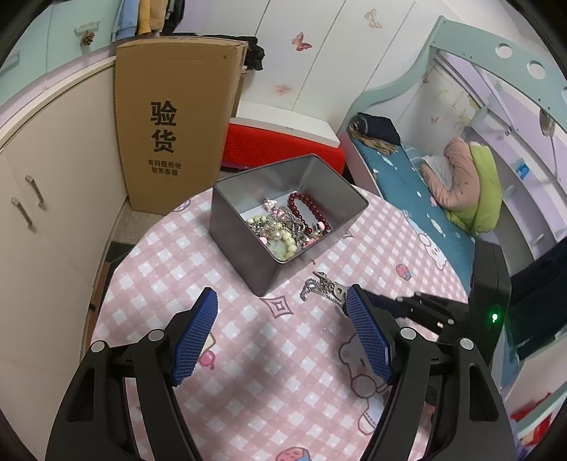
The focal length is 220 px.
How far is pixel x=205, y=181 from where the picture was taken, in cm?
89.6 centimetres.
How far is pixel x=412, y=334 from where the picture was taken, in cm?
6.9 centimetres.
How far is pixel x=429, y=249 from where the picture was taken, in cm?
34.7 centimetres.
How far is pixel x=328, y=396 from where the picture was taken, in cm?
15.7 centimetres.
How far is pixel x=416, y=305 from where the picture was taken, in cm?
18.2 centimetres.
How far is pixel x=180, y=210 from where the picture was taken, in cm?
22.9 centimetres.
